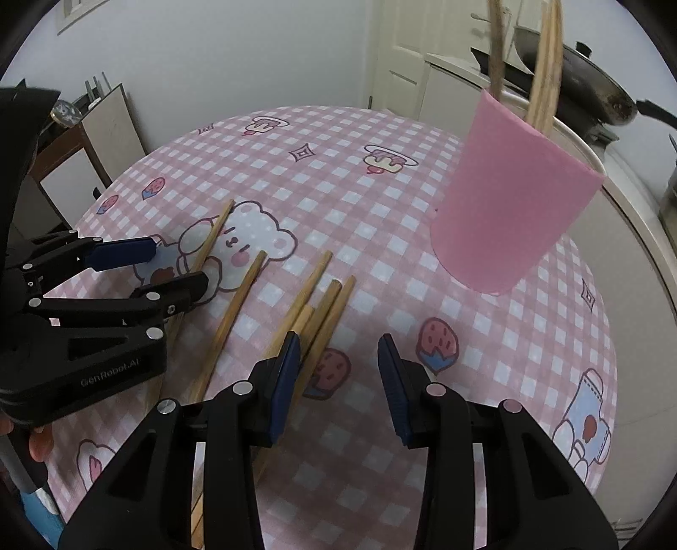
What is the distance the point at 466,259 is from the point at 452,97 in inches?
16.05

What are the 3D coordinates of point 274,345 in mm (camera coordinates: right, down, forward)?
(-32, 36, 130)

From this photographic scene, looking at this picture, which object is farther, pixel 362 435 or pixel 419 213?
pixel 419 213

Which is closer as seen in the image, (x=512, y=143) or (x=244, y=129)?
(x=512, y=143)

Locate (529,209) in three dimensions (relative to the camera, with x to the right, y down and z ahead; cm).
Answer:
(8.8, -3.0, 9.3)

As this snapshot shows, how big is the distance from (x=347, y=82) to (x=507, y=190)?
64.37 inches

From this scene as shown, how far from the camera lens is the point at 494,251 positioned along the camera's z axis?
0.408 feet

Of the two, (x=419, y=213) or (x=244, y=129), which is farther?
(x=244, y=129)

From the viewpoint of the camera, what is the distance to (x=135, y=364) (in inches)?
2.73

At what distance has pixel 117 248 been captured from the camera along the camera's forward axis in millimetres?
123

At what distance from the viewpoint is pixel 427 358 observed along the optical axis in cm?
13.0

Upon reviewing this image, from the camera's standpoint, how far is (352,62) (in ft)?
3.807

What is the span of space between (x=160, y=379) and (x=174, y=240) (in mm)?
100

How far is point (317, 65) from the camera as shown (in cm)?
111.9

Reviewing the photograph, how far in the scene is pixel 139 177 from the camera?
0.689ft

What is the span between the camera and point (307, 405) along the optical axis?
11.5 centimetres

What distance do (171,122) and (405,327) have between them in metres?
1.550
